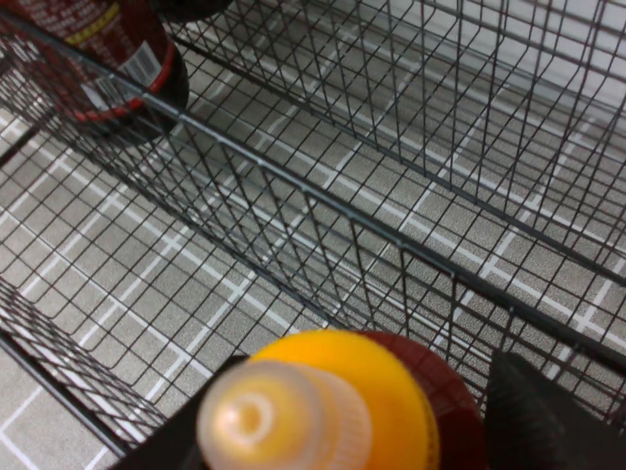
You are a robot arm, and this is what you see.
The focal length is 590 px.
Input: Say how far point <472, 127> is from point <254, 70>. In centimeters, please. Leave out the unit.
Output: 14.1
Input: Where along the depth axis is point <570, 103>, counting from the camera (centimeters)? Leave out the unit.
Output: 30.8
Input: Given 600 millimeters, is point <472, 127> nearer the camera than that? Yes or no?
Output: Yes.
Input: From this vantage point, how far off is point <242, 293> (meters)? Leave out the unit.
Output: 0.313
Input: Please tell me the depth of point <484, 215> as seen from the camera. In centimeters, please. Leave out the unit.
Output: 29.4
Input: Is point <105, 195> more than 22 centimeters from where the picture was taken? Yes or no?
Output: Yes.
